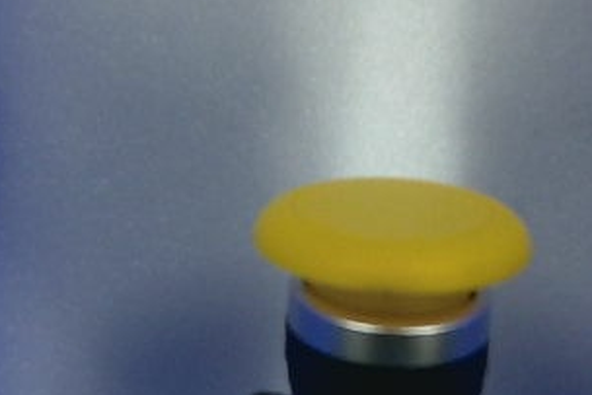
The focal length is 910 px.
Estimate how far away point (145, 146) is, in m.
0.186
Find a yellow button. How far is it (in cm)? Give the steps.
Position in the image: (359, 234)
Edge pixels: (256, 226), (529, 246)
Apparent span = sqrt((529 - 256)^2 + (246 - 226)^2) = 274 px
Physical span ≈ 4.5 cm
Depth = focal length * physical span / apparent span = 910 * 4.5 / 274 = 14.9 cm
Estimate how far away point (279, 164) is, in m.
0.185
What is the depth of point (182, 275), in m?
0.191
